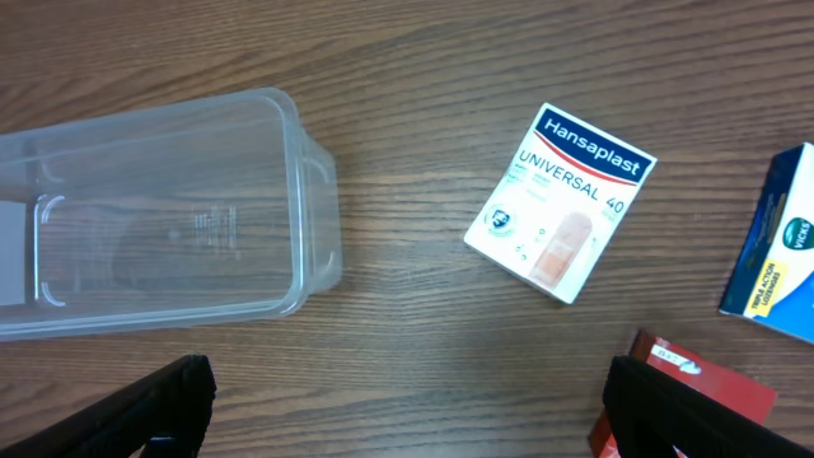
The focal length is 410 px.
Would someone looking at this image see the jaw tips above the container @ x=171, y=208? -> no
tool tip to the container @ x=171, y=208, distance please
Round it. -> 0.34 meters
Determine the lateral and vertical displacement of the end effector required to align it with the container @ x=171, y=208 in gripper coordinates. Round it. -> left: 0.20 meters, down: 0.06 meters
